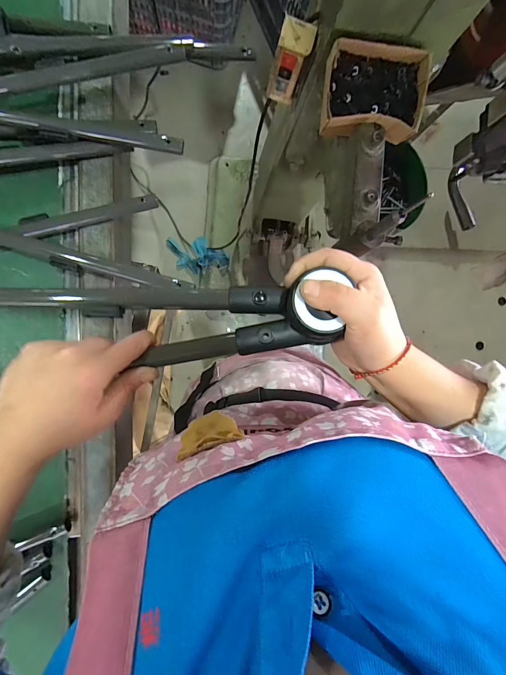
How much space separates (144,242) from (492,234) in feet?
4.429

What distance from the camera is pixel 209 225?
4.200 feet

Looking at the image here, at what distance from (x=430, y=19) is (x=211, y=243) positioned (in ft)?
3.012

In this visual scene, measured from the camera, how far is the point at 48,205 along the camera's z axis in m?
0.471

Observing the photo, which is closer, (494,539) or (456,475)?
(494,539)

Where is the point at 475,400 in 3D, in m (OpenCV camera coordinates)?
(0.188, 0.053, 0.287)

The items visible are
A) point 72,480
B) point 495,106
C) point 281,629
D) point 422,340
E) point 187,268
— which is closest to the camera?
point 281,629

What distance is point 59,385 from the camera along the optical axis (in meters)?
0.254

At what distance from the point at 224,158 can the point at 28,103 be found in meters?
0.928

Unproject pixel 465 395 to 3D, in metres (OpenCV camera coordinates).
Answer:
(0.179, 0.049, 0.286)

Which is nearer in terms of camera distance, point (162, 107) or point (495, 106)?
point (495, 106)

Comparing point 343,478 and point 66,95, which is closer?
point 343,478

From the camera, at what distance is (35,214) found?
467 mm

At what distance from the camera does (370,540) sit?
6.53 inches

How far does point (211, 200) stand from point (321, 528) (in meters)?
1.284

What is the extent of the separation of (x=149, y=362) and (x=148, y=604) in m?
0.169

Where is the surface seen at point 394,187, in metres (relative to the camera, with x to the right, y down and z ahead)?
(0.243, -0.258, 0.582)

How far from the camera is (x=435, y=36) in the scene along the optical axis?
424 millimetres

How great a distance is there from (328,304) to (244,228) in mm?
1051

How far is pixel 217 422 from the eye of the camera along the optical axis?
25.5 cm

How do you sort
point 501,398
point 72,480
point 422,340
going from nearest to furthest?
point 501,398 < point 72,480 < point 422,340

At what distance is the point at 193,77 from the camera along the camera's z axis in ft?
4.258

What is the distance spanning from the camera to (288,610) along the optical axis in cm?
15.3
